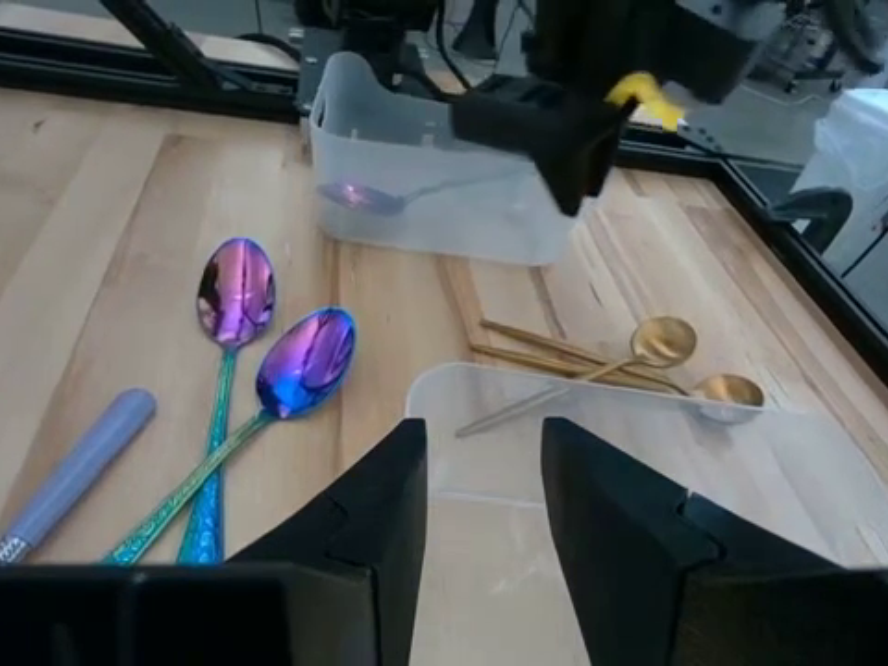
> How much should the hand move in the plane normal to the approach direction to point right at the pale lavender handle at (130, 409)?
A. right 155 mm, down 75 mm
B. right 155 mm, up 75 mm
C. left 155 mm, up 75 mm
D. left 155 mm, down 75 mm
D.
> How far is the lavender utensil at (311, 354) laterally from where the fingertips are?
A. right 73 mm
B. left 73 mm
B.
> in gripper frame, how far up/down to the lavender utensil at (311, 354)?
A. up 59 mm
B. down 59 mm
B.
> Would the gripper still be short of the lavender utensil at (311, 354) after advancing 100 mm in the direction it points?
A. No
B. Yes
B.
